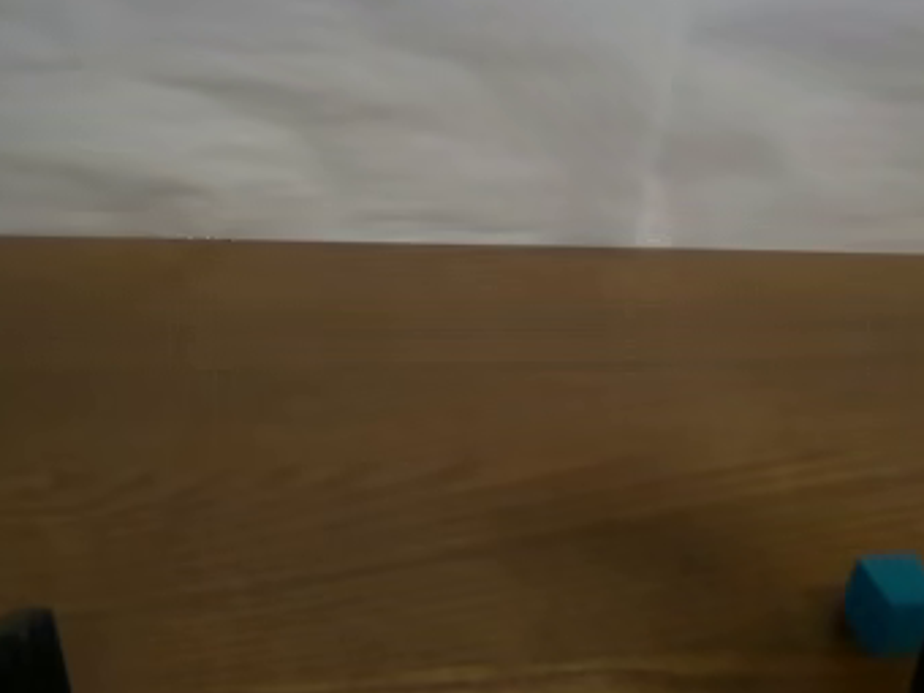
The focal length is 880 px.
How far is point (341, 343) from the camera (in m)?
0.510
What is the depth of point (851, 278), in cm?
66.8
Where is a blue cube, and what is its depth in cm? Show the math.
Pixel: (898, 601)
Edges: (896, 555), (896, 653)
Apparent size = 653 - 555 = 98 px
Physical size ≈ 3.7 cm
Depth = focal length * physical size / apparent size = 880 * 3.7 / 98 = 33.2 cm
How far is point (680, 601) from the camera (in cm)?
35.5
